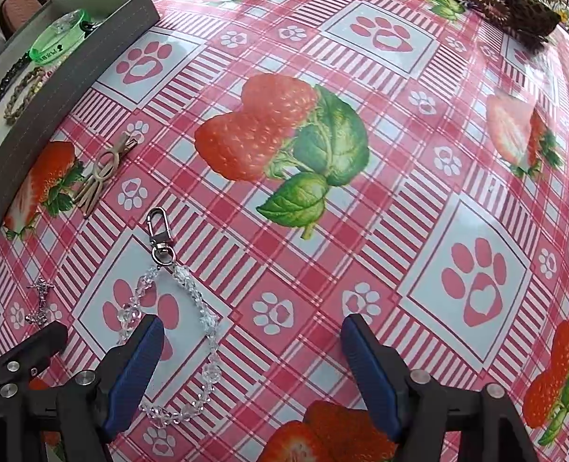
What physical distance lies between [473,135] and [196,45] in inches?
7.71

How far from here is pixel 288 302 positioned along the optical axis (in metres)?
0.130

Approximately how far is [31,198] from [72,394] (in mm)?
169

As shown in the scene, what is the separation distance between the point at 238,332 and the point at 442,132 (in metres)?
0.161

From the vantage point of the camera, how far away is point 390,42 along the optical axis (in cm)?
16.8

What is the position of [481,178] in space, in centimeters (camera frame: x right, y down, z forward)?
(11.9, -3.2, 14.2)

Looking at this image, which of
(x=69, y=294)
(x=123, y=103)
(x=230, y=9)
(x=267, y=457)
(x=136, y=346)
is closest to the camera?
(x=136, y=346)

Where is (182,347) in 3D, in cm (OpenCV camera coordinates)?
(-4.8, 5.6, 12.6)

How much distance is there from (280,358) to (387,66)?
0.186 m

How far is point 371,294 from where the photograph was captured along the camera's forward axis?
0.425 ft

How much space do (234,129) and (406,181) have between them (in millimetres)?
96

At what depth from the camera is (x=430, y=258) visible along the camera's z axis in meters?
0.132

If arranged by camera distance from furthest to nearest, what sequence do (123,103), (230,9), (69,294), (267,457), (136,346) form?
(230,9), (123,103), (69,294), (267,457), (136,346)

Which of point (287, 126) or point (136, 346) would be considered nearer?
point (136, 346)

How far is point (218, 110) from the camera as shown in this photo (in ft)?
0.507

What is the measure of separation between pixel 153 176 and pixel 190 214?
0.109 feet

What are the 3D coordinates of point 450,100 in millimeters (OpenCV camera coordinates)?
(113, -87, 156)

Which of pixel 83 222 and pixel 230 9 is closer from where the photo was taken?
pixel 83 222

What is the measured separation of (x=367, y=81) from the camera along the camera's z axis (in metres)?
0.158

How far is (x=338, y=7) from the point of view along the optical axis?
0.179 meters

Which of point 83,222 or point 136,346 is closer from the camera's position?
point 136,346

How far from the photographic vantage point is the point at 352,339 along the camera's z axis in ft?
0.351

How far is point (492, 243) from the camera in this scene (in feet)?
0.436
